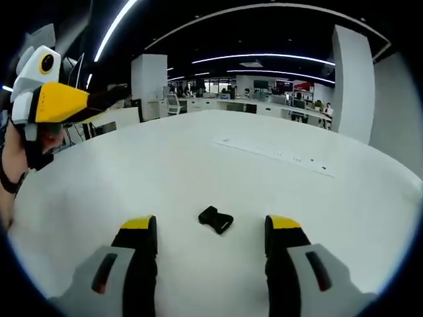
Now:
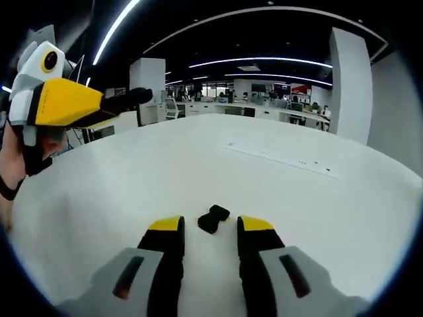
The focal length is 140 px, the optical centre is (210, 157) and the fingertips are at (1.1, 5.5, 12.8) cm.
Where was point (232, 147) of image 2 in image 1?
[227, 143]
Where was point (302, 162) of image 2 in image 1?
[297, 160]
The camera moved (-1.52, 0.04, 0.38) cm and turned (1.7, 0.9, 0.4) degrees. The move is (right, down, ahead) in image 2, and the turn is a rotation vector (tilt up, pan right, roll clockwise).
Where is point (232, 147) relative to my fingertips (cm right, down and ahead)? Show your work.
Same point in image 1: (227, 143)
Lens distortion: small
Corrected for the turn = (227, 143) rotated by (-1.7, -0.9, -0.4) degrees = (225, 147)
Disparity in x = 225 - 232 = -7 px, too small to triangulate
Estimated depth: about 33.3 cm
Right of the camera = (x - centre x) * depth / focal length = (232 - 210) * 33.3 / 140 = 5.2 cm
Down from the camera = (y - centre y) * depth / focal length = (147 - 157) * 33.3 / 140 = -2.4 cm
Offset = (right, down, depth) - fingertips = (5.2, -2.4, 33.3) - (1.1, 5.5, 12.8) = (4.1, -7.9, 20.5) cm
Between the fingers? no
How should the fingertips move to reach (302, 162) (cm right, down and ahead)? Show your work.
Same point in image 1: (297, 160)
Lens distortion: too large to triangulate
Estimated depth: about 25.2 cm
Right of the camera: about 19.5 cm
Down from the camera: about 1.0 cm
Offset = (right, down, depth) - fingertips = (19.5, 1.0, 25.2) - (1.1, 5.5, 12.8) = (18.4, -4.5, 12.4) cm
Between the fingers? no
